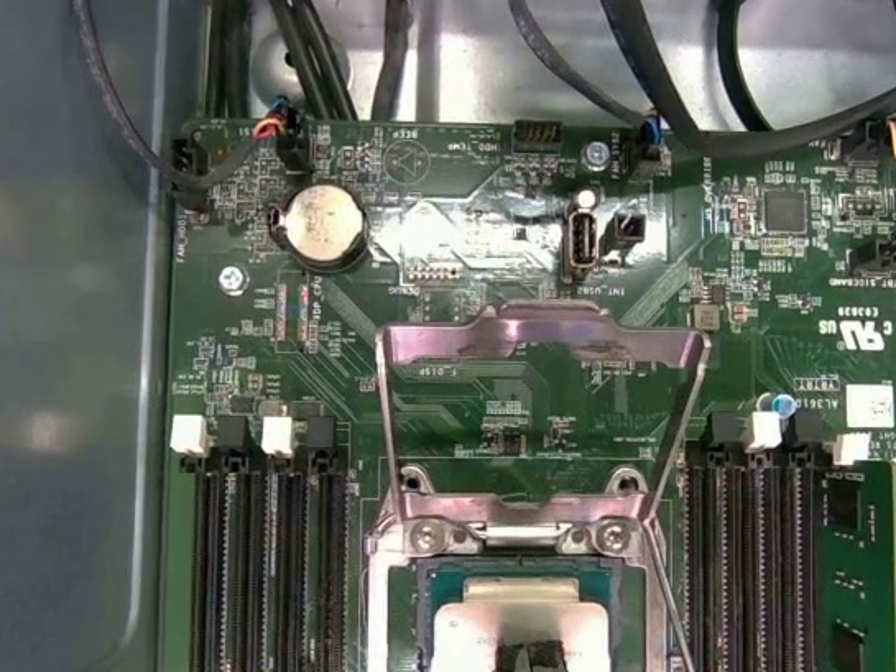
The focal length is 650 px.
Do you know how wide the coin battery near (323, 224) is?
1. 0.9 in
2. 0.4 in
1
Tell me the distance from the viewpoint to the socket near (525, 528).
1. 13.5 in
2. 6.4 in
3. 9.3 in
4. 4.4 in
2
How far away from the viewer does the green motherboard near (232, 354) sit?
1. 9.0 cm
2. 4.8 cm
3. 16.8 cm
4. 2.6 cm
3
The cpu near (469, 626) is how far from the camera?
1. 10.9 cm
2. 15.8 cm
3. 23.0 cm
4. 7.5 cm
2
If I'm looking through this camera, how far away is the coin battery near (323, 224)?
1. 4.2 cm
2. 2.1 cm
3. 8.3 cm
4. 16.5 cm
4
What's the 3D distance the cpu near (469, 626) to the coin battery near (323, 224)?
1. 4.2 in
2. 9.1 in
1
